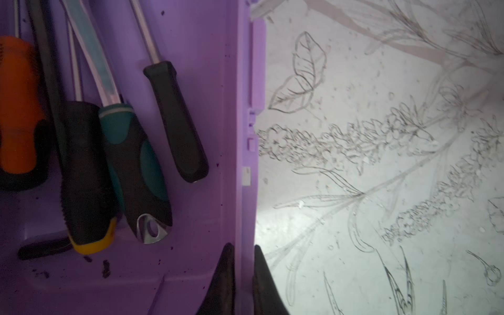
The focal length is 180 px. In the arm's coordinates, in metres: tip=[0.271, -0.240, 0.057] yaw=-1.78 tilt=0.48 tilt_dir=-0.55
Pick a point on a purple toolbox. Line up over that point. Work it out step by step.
Purple toolbox: at (181, 268)
Going straight down, the gripper lands at: (244, 254)
Error right in the picture ≈ -0.041 m
Error up in the picture ≈ -0.034 m
Picture right, in the arm's axes = (cos(yaw), sin(yaw)) = (cos(-1.78), sin(-1.78)) = (-0.208, -0.978)
Picture up, in the arm's axes = (-sin(yaw), cos(yaw)) = (0.978, -0.208)
Move = error right × picture right + error up × picture up = -0.041 × (-0.208, -0.978) + (-0.034) × (0.978, -0.208) = (-0.025, 0.047) m
Target = tip + move = (0.271, -0.240) + (-0.025, 0.047) = (0.246, -0.193) m
Length of the move = √((-0.025)² + 0.047²) = 0.053 m
Lined up already (within 0.02 m)? 0.053 ≥ 0.02, so no
